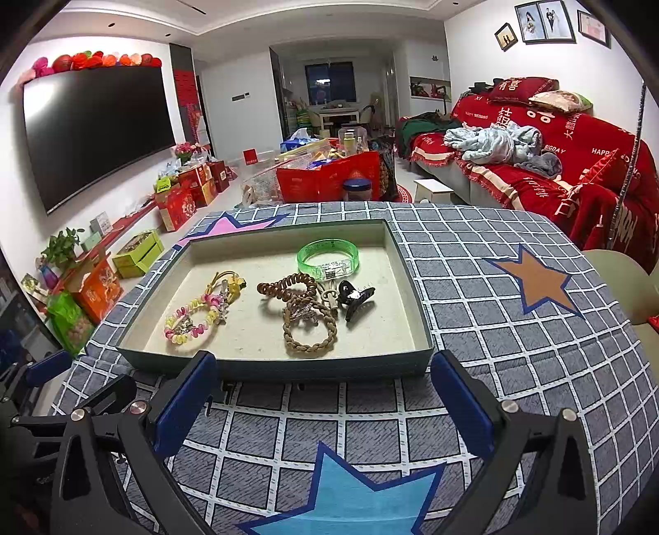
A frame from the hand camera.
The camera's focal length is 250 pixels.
**Question:** Can you measure the spot at pixel (379, 231) to the spot at pixel (159, 366) (inches)?
**Answer:** 12 inches.

**Question:** Does the spot at pixel (159, 366) lie beyond 10 inches of the camera? Yes or no?
**Answer:** No.

**Question:** Give me the range from the camera to the spot at pixel (336, 401). In inches, please.
**Answer:** 7 inches.

**Question:** Give me the range from the camera to the spot at pixel (149, 375). In inches, please.
**Answer:** 8 inches.

